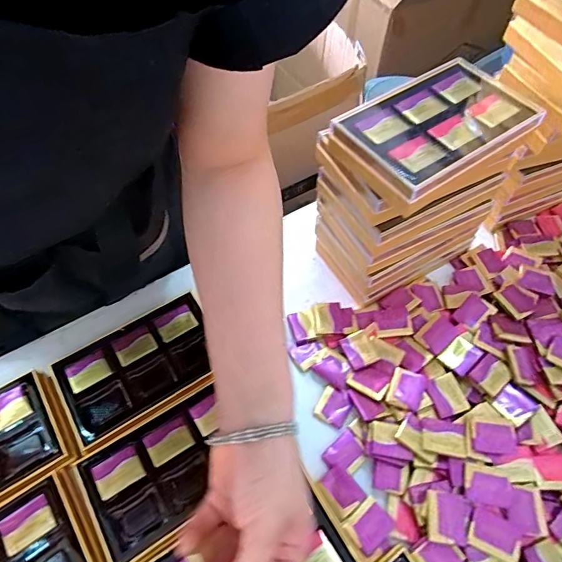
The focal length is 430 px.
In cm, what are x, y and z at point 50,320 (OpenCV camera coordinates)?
(-24.8, 4.2, 46.3)

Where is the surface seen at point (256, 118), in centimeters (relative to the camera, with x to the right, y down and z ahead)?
(-1.7, -11.5, 30.4)

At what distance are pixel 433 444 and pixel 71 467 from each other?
0.334m

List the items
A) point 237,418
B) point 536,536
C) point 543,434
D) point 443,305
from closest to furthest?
point 237,418
point 536,536
point 543,434
point 443,305

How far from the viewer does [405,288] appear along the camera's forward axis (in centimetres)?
51.7

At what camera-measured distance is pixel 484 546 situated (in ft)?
1.196

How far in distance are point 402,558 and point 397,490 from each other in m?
0.057

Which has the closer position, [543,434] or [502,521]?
[502,521]

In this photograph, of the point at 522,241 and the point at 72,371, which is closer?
the point at 72,371

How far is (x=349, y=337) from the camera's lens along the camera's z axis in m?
0.480

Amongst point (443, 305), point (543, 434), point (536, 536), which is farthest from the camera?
point (443, 305)

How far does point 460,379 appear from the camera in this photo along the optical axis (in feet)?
1.457

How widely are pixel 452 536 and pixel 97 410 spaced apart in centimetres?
34.6

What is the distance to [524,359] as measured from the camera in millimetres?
452

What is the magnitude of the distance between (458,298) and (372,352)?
12.3cm

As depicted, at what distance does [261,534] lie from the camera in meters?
0.259

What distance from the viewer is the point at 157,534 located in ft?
1.200

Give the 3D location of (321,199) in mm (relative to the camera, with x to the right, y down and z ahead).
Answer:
(45, -91, 484)

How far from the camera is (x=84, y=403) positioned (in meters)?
0.425

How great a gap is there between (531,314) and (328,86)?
1.977 ft

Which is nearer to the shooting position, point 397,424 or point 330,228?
point 397,424

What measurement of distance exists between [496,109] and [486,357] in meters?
0.265

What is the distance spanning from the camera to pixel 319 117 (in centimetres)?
90.5
